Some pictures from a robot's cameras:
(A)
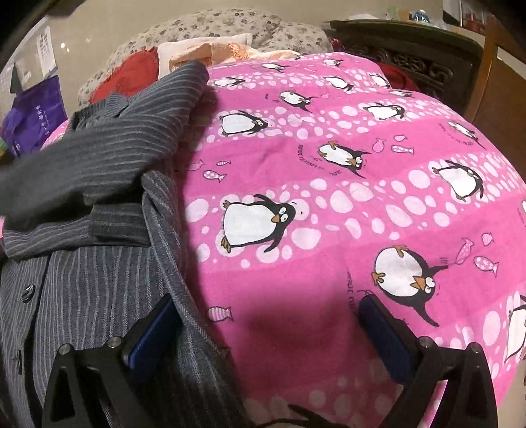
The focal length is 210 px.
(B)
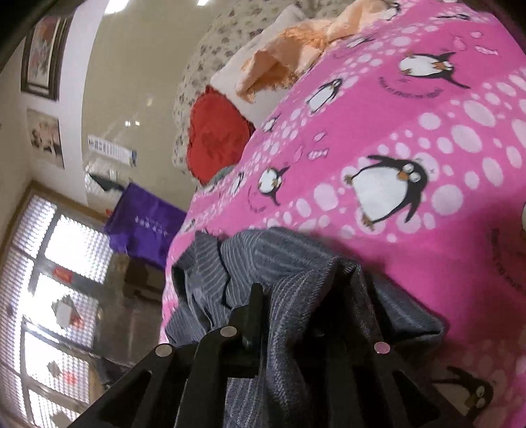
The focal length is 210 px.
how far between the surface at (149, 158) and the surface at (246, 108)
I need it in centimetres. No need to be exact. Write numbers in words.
one hundred twenty centimetres

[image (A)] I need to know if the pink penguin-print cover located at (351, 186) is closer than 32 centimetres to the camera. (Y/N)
Y

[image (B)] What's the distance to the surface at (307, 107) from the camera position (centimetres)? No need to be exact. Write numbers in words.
twenty-two centimetres

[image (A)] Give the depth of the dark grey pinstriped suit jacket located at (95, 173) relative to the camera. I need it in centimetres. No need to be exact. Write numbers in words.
thirteen centimetres

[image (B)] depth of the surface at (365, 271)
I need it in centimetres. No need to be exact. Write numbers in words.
ten centimetres

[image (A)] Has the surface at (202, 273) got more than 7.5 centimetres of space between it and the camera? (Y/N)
Y

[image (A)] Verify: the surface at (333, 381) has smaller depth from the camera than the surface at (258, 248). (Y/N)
Y

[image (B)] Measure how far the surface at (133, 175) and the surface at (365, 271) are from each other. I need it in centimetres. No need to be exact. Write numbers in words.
two hundred one centimetres

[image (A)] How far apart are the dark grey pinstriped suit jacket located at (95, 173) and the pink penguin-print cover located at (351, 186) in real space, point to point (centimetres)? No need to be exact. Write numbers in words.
twenty-one centimetres

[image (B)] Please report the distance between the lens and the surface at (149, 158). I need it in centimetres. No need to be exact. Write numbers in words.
one hundred forty-five centimetres

